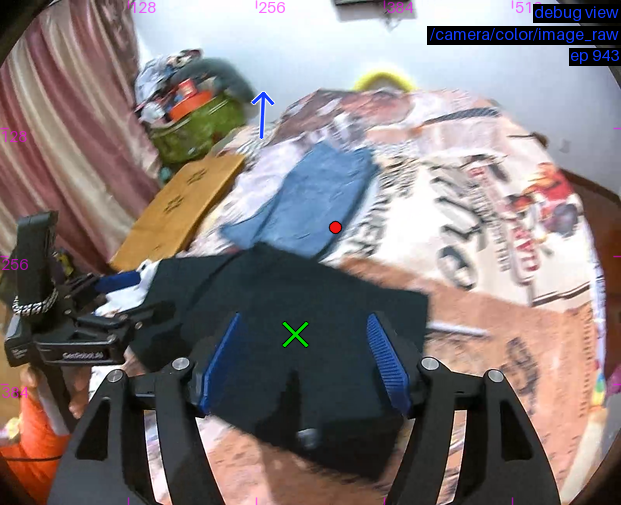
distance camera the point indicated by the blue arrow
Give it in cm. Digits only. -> 132.3
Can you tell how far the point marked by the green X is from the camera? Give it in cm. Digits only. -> 24.1
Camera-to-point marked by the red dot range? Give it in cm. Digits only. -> 36.2
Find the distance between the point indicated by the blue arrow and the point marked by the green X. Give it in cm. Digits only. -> 162.2
